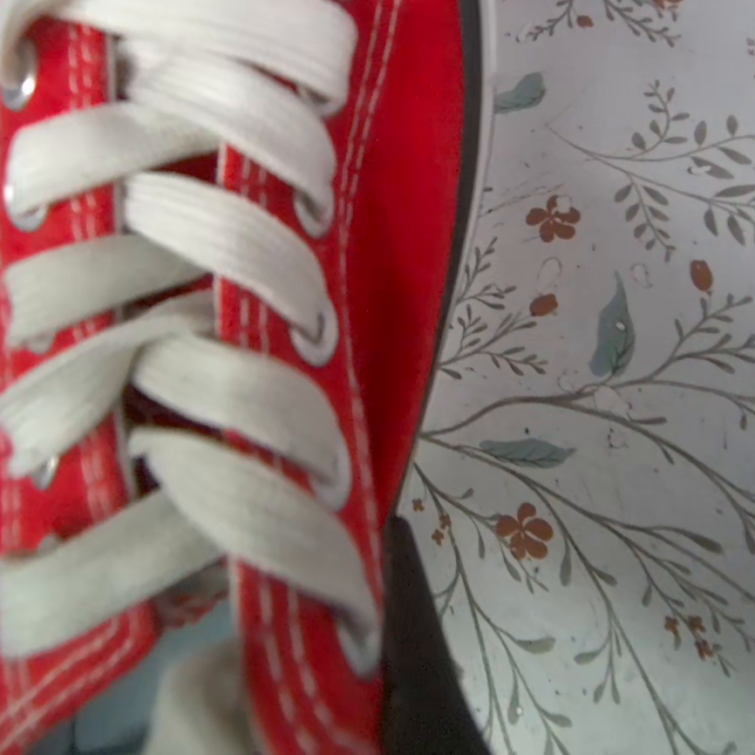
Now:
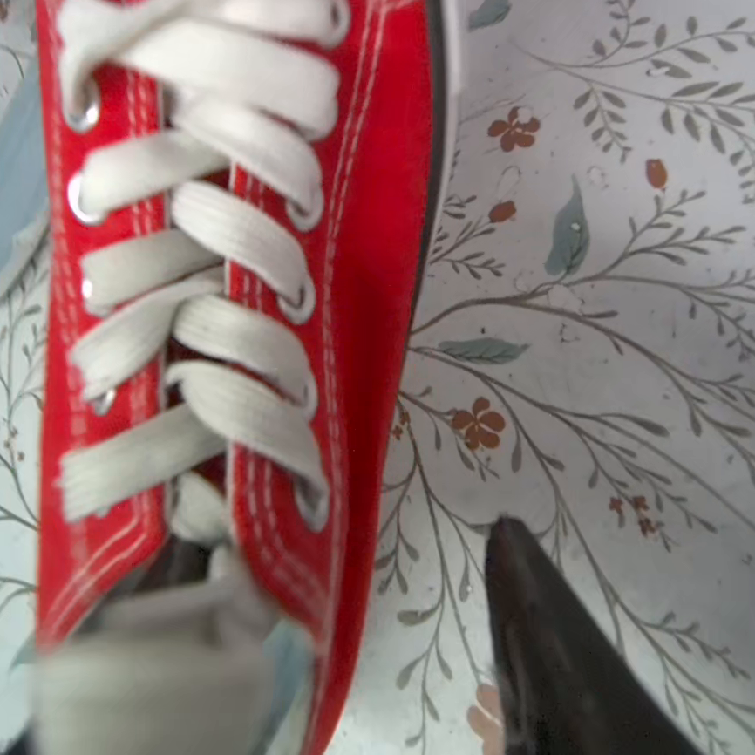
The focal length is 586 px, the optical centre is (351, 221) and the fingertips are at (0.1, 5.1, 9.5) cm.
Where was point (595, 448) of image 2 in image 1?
[648, 563]
